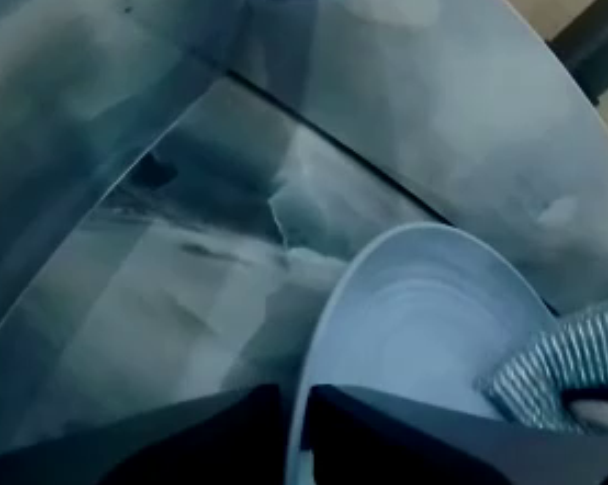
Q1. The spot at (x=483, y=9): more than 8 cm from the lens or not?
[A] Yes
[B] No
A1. [A] Yes

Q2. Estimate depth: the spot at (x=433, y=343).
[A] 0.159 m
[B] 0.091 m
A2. [A] 0.159 m

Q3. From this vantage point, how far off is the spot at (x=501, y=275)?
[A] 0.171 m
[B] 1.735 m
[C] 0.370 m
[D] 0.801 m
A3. [A] 0.171 m

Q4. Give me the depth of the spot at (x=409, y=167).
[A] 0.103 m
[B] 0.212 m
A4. [B] 0.212 m

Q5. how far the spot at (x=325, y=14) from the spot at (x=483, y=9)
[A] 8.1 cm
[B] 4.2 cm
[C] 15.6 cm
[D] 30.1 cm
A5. [A] 8.1 cm

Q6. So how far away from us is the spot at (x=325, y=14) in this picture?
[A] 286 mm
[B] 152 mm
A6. [B] 152 mm

